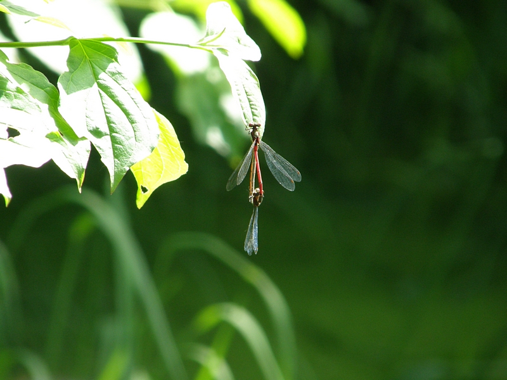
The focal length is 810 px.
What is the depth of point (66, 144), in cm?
35.5
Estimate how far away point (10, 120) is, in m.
0.35
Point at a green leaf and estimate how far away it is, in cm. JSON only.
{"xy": [106, 107], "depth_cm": 35.3}
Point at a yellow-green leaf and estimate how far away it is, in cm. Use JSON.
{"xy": [160, 163], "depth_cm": 38.3}
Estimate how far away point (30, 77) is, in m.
0.36
